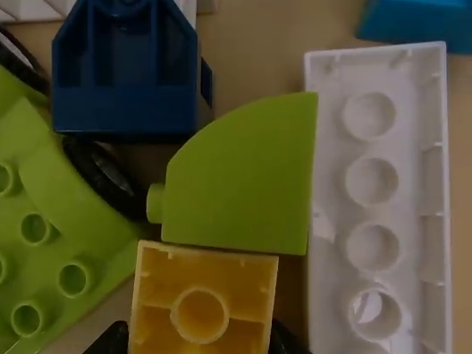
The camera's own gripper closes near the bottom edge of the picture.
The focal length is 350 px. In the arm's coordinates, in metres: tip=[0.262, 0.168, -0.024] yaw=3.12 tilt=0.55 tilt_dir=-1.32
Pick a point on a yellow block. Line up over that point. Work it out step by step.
Yellow block: at (205, 262)
Going straight down, the gripper lands at: (195, 340)
Offset right in the image ~ 0.005 m
Offset up in the image ~ 0.022 m
Image right, in the arm's axes = (cos(yaw), sin(yaw)) = (cos(3.12), sin(3.12)) = (-1.000, 0.022)
Image up, in the arm's axes = (-sin(yaw), cos(yaw)) = (-0.022, -1.000)
Move = offset right * image right + offset up * image up = 0.005 * (-1.000, 0.022) + 0.022 * (-0.022, -1.000) = (-0.005, -0.022) m
New position = tip + move = (0.262, 0.168) + (-0.005, -0.022) = (0.257, 0.146) m
Distance to move = sqrt((-0.005)**2 + (-0.022)**2) = 0.023 m
Already lined up (within 0.02 m)? 0.023 >= 0.02, so no
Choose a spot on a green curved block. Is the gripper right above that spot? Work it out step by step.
Green curved block: at (244, 188)
Going straight down, the gripper lands at: (195, 340)
Offset right in the image ~ 0.014 m
Offset up in the image ~ 0.038 m
Image right, in the arm's axes = (cos(yaw), sin(yaw)) = (cos(3.12), sin(3.12)) = (-1.000, 0.022)
Image up, in the arm's axes = (-sin(yaw), cos(yaw)) = (-0.022, -1.000)
Move = offset right * image right + offset up * image up = 0.014 * (-1.000, 0.022) + 0.038 * (-0.022, -1.000) = (-0.015, -0.038) m
New position = tip + move = (0.262, 0.168) + (-0.015, -0.038) = (0.247, 0.130) m
Distance to move = sqrt((-0.015)**2 + (-0.038)**2) = 0.041 m
Lined up (within 0.02 m)? 0.041 >= 0.02, so no
